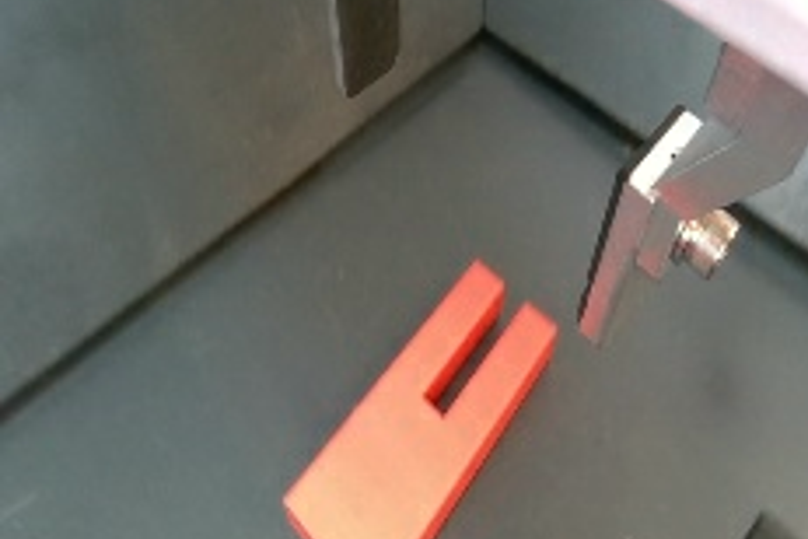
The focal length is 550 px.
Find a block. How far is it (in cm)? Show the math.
Location: (390, 477)
Opposite edges: (361, 401), (472, 474)
Apparent size = sqrt((472 - 361)^2 + (474 - 401)^2) = 133 px
Physical size: about 4.2 cm
Distance from the camera = focal length * physical size / apparent size = 550 * 4.2 / 133 = 17.4 cm
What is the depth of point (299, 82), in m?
0.254
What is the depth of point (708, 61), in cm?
25.7
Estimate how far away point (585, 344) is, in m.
0.223
